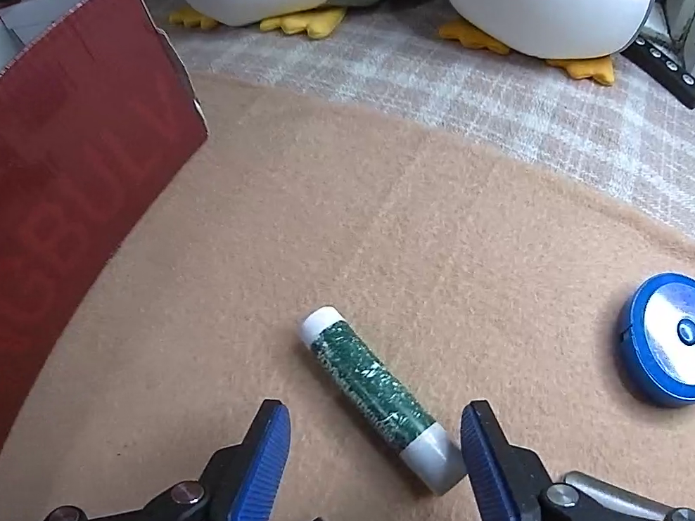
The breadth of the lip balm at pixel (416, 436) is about 0.6 inches.
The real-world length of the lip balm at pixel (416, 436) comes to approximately 2.7 inches.
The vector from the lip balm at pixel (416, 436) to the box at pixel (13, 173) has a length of 6.4 inches.
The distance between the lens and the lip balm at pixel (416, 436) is 4.7 inches.
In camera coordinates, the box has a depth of 4.3 inches.
